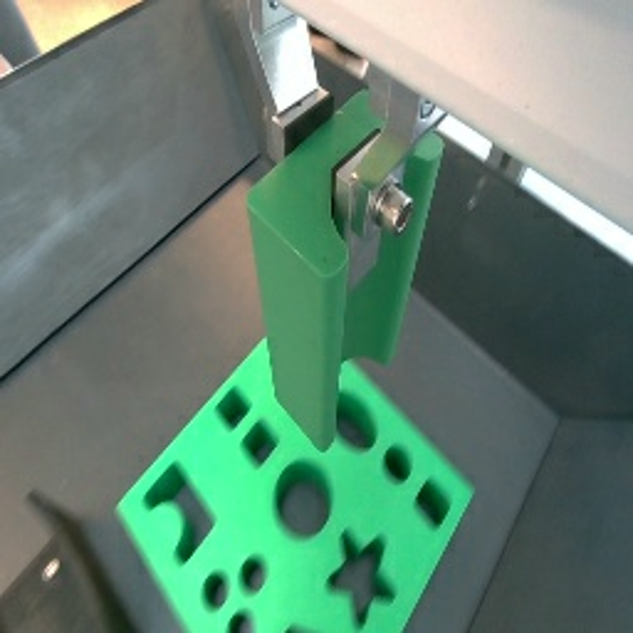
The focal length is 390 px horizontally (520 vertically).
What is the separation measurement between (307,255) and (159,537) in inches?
11.74

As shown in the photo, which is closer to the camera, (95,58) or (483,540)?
(483,540)

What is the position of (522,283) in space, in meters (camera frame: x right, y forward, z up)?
(0.216, 0.387, 0.025)

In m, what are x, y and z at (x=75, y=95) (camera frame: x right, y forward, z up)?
(-0.289, 0.471, 0.205)

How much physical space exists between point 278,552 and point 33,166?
43.6 centimetres

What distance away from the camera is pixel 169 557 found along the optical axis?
12.80 inches

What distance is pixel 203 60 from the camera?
1.802 feet

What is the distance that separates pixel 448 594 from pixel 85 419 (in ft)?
1.322

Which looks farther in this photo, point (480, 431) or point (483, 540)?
point (480, 431)

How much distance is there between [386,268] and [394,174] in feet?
0.188

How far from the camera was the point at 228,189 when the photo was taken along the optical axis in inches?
22.88

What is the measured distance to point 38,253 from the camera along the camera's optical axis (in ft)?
1.509

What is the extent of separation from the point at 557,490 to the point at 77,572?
437 mm

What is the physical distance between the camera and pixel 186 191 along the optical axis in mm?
552

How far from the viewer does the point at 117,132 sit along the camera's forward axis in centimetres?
49.9

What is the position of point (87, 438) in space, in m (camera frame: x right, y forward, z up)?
(-0.243, 0.419, -0.101)

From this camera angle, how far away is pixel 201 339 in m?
0.471

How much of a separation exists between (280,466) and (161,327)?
0.218 m

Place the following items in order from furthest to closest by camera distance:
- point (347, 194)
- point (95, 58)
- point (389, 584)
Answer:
point (95, 58)
point (389, 584)
point (347, 194)

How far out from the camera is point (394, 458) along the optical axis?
0.384 meters

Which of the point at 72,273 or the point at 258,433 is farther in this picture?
the point at 72,273

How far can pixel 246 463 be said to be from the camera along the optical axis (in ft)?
1.179

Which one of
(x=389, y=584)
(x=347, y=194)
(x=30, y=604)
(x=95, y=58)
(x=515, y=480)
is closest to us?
(x=347, y=194)
